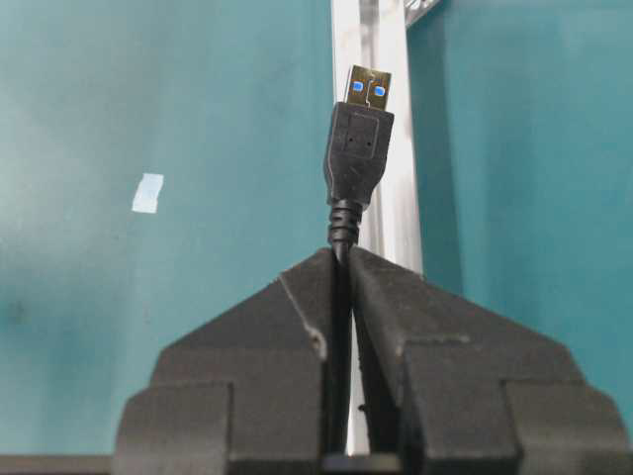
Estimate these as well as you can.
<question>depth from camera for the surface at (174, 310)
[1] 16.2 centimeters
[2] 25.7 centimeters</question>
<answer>2</answer>
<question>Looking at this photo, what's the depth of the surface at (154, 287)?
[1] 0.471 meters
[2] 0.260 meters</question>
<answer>2</answer>
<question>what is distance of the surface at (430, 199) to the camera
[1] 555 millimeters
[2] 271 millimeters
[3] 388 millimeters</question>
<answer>2</answer>
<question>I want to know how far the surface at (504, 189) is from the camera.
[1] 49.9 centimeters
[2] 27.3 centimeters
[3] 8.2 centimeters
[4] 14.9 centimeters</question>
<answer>2</answer>
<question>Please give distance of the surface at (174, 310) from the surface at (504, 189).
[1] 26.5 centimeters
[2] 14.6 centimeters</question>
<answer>2</answer>
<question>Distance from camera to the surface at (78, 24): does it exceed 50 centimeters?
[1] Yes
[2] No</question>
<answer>2</answer>
